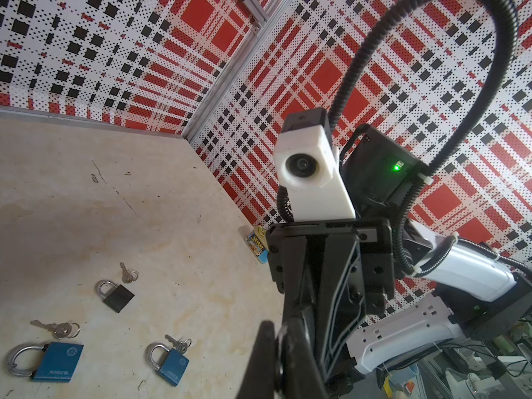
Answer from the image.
With y measured upward from the image's bottom edge, is the y of the small blue padlock at pixel (171, 369) less than the y of the dark padlock at pixel (119, 298)?
A) yes
B) no
A
For a grab at the centre of this view, which way should the robot correct to get the dark padlock at pixel (119, 298), right or left?
A) right
B) left
B
